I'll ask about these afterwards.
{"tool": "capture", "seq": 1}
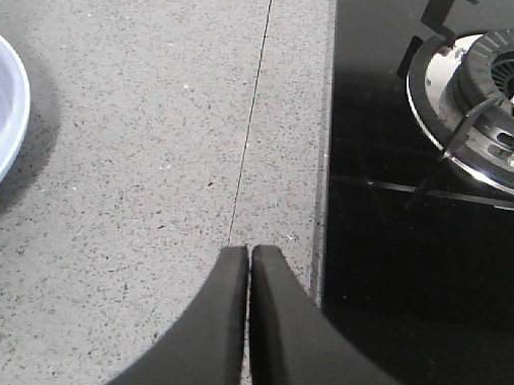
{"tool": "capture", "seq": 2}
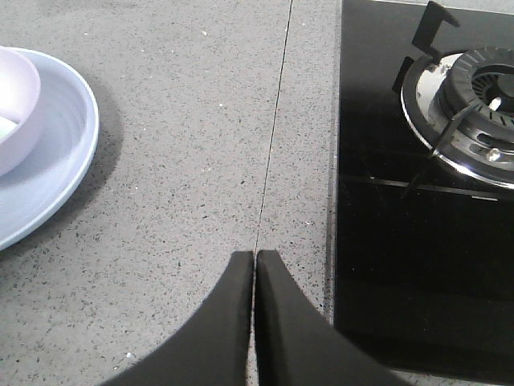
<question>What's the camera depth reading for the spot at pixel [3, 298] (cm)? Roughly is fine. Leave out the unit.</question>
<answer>29</answer>
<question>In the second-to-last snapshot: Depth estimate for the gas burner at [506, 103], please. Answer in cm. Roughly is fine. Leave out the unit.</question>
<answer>36</answer>
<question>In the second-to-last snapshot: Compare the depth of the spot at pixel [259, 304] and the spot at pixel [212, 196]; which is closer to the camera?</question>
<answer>spot at pixel [259, 304]</answer>
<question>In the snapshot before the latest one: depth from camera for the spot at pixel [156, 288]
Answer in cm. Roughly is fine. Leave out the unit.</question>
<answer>31</answer>
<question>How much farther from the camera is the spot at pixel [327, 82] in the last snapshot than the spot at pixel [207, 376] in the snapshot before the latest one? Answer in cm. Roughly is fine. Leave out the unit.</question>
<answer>35</answer>
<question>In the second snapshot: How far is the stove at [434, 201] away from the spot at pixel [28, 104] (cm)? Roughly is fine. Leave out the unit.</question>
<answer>36</answer>
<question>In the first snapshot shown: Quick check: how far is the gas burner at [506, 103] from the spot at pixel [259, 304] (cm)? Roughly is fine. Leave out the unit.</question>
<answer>33</answer>
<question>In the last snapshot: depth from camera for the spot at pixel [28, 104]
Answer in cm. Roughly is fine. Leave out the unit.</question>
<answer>36</answer>
